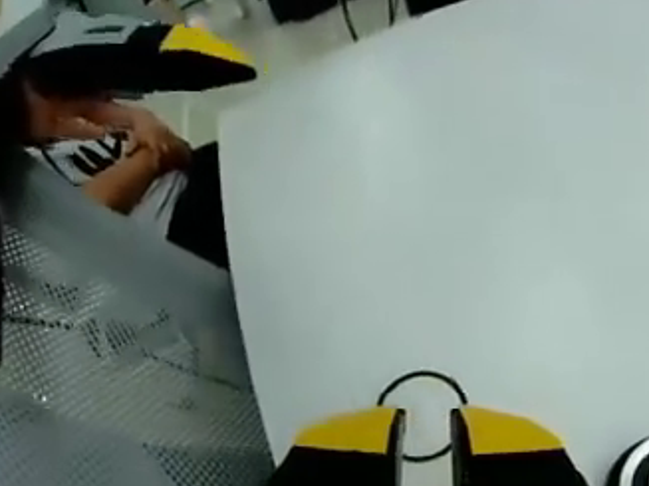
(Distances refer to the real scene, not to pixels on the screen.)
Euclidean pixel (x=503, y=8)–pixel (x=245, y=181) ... 36.3 cm.
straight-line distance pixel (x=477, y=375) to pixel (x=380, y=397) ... 4.7 cm.
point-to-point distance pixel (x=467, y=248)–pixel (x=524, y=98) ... 15.3 cm.
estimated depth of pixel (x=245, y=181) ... 36.3 cm.
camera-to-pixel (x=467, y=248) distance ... 22.5 cm.
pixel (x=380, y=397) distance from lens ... 19.3 cm.
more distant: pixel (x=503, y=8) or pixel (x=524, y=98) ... Pixel (x=503, y=8).
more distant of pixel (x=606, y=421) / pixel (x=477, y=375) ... Pixel (x=477, y=375).
